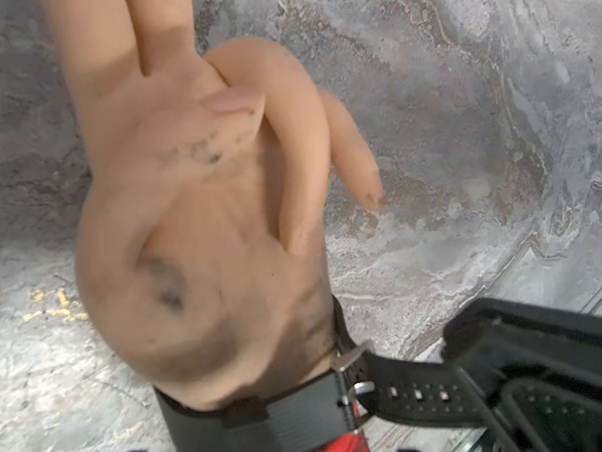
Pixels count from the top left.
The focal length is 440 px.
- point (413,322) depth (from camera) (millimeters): 274
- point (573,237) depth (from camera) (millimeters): 447
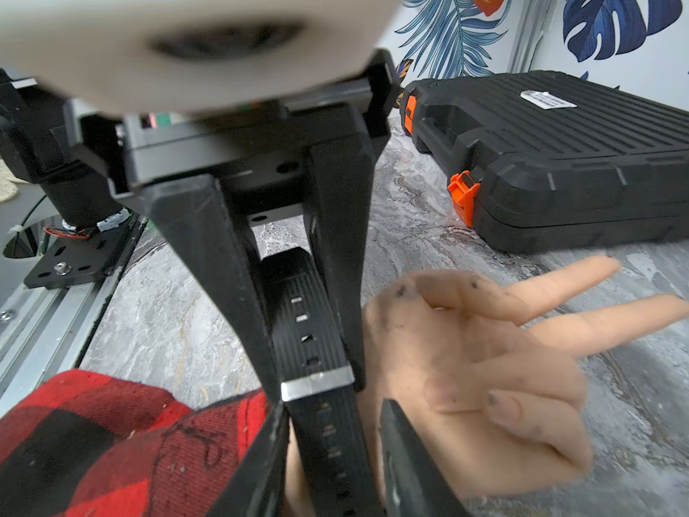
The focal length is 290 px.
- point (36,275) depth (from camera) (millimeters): 264
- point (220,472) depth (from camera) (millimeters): 115
